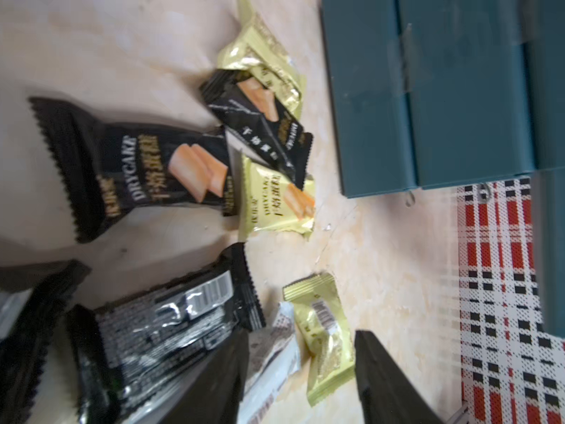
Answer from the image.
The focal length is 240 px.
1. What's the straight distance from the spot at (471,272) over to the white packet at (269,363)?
77.6 cm
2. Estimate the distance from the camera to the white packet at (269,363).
14.2 cm
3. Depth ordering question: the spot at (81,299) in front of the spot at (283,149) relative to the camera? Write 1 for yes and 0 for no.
1
